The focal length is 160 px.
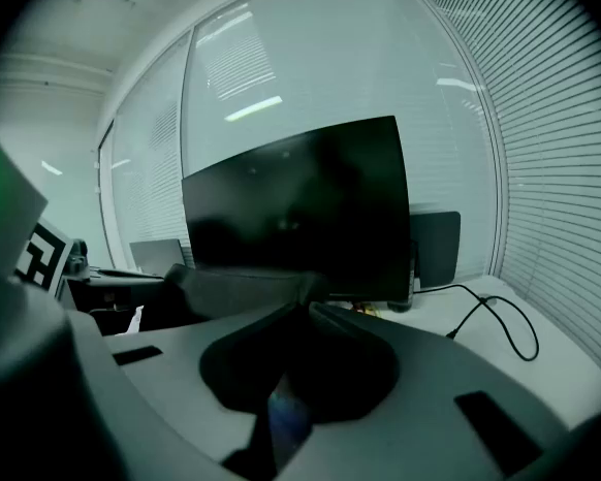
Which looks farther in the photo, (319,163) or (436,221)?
(436,221)

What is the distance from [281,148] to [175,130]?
0.740 metres

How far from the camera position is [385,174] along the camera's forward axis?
0.235 meters

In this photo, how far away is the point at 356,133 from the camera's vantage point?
0.763 feet

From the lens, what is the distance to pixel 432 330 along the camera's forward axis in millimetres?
278

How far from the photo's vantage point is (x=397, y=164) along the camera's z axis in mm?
224

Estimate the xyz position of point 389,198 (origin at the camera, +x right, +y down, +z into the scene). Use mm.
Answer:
(156, -72, 243)

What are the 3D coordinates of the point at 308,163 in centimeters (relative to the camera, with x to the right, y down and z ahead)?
(1.4, -14.6, 27.4)

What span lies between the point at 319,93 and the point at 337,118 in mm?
108

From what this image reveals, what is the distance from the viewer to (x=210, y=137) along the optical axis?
20.07 inches

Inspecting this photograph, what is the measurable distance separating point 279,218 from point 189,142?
64.3 cm

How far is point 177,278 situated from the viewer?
17.7 centimetres

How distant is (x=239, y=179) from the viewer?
333 mm

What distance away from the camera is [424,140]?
1.094 ft

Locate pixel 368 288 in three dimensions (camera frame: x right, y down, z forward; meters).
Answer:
(0.135, 0.098, 0.292)

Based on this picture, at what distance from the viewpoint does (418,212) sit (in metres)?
0.402

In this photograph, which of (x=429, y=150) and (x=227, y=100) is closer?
(x=429, y=150)

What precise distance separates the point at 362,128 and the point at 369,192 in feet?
0.389

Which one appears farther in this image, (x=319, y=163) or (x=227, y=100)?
(x=227, y=100)

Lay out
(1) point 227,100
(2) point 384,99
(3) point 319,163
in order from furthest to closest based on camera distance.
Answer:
(1) point 227,100 → (2) point 384,99 → (3) point 319,163

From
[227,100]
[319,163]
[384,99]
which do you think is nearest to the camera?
[319,163]

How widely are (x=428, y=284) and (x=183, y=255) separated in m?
1.028

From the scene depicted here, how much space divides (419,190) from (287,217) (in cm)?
40.4
